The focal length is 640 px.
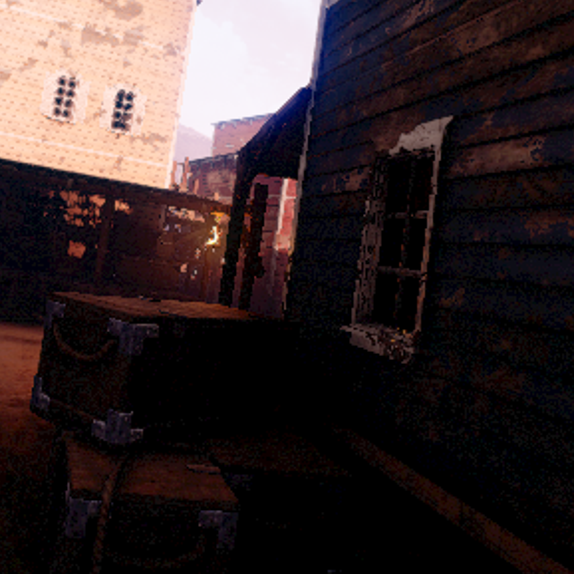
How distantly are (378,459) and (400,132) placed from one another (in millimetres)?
2409

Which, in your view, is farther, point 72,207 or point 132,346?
point 72,207

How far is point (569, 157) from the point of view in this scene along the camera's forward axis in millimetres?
3638

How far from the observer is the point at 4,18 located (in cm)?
1767

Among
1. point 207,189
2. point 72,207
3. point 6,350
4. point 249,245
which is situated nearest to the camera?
point 249,245

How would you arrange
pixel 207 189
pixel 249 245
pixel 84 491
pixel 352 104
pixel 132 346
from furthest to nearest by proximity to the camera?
1. pixel 207 189
2. pixel 249 245
3. pixel 352 104
4. pixel 132 346
5. pixel 84 491

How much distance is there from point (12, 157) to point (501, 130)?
57.5 ft

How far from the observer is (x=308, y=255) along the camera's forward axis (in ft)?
21.3

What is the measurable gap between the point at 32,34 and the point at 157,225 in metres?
7.50

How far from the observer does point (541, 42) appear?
3.88 metres

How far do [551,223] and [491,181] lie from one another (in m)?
0.56

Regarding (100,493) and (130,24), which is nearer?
(100,493)

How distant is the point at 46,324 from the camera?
4.62 meters

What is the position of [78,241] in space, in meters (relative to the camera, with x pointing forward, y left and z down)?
(19.77, 6.77, -1.44)

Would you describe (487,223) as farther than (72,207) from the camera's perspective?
No

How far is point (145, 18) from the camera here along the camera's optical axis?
2009 centimetres

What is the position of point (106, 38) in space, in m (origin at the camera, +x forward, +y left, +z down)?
(19.46, 5.93, -8.20)

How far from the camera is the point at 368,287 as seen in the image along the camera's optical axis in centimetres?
544

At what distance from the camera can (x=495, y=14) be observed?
167 inches

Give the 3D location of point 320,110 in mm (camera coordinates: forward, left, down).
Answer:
(6586, -325, -1835)

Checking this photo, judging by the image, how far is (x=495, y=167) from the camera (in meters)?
4.14

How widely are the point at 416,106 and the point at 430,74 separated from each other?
0.84ft

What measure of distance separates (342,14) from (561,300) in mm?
3997
